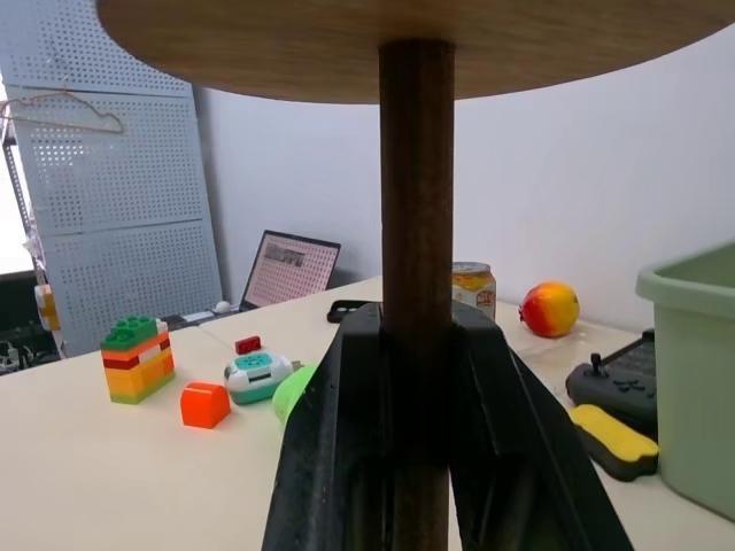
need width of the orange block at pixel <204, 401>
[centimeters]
4.5
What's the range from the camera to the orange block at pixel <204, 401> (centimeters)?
42.4
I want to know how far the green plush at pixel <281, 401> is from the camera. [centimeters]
38.9
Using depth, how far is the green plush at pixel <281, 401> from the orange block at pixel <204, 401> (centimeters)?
8.7
